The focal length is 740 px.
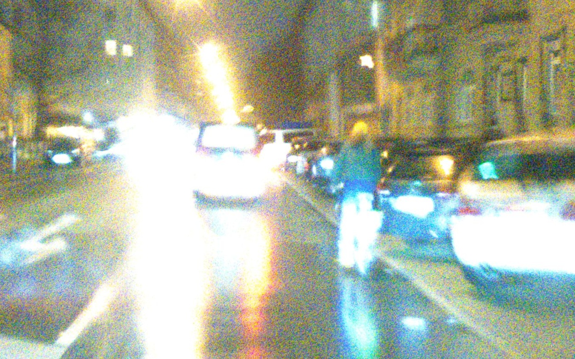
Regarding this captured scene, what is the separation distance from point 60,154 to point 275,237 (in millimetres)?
24461

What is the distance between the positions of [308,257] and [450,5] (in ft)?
71.7

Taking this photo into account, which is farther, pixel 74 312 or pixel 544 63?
pixel 544 63

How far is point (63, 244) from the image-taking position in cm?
1053

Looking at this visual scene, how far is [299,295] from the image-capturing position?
764 cm

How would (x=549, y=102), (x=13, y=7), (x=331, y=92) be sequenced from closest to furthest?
(x=549, y=102), (x=331, y=92), (x=13, y=7)

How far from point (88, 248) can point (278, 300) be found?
3.98 m

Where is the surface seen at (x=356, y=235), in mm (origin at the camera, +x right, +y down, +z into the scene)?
(821, 645, 8975)

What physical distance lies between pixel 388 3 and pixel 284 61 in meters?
27.5

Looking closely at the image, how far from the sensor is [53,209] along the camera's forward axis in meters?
15.4

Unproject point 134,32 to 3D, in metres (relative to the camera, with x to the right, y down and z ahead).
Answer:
(-15.96, -14.60, 75.59)

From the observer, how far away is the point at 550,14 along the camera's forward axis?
2082cm

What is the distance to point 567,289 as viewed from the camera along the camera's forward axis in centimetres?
662

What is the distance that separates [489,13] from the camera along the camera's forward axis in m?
23.0

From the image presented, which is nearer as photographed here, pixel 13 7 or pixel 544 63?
pixel 544 63

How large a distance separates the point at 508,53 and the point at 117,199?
13097 millimetres

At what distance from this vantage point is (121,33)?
74.7 meters

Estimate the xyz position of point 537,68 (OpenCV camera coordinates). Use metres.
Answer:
(7.24, -3.08, 21.77)

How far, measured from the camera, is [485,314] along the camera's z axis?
22.5ft

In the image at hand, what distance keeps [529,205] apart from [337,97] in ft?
197

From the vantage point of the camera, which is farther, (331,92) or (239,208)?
(331,92)

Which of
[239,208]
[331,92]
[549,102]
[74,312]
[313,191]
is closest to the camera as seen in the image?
[74,312]

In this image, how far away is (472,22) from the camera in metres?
24.1
